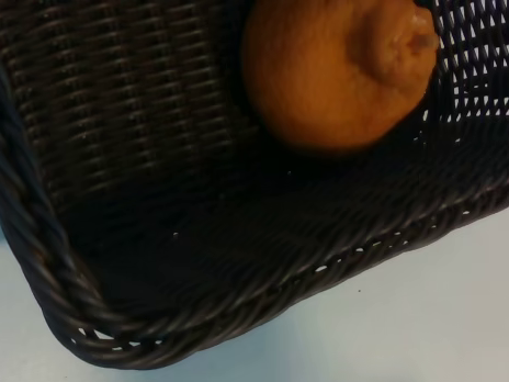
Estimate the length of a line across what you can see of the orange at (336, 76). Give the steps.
Real size ≈ 7.1 cm
Edges: (244, 76), (430, 76)
Apparent size = 430 − 244 = 186 px
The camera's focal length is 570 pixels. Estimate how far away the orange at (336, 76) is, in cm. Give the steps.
Depth = focal length × real size ÷ apparent size = 570 × 7.1 ÷ 186 = 21.8 cm
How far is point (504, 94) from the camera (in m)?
0.263
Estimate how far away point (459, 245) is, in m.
0.327
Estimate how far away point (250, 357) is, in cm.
26.4
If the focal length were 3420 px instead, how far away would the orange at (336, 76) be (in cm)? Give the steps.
Depth = focal length × real size ÷ apparent size = 3420 × 7.1 ÷ 186 = 130.5 cm
